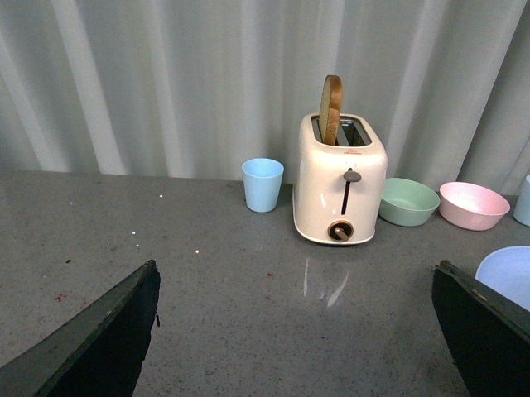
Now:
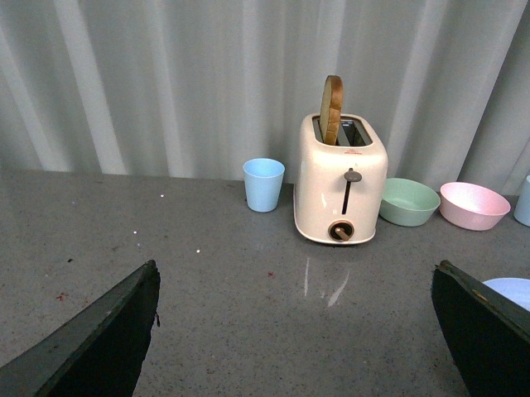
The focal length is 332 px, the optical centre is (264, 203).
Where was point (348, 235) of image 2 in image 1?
[347, 235]
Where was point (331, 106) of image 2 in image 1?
[330, 106]
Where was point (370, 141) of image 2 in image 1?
[369, 141]
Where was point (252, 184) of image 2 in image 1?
[251, 185]
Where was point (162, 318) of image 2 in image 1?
[161, 318]
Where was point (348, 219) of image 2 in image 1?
[347, 219]
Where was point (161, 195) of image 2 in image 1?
[160, 195]
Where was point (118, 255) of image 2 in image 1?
[117, 256]
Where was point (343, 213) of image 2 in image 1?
[342, 213]
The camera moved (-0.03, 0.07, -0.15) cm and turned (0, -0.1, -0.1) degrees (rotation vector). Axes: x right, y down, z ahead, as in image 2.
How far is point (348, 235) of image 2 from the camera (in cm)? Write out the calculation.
In image 1: (347, 235)
Lens distortion: small
Corrected for the turn = (347, 235) rotated by (0, 0.1, 0.1) degrees = (348, 235)
Shift in x = 348 - 348 = 0 px, too small to triangulate
Estimated depth ≈ 52.1 cm
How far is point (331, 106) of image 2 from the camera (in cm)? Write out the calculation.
In image 1: (330, 106)
Lens distortion: small
Corrected for the turn = (330, 106) rotated by (0, 0.1, 0.1) degrees = (331, 106)
Shift in x = 331 - 331 = 0 px, too small to triangulate
Estimated depth ≈ 51.2 cm
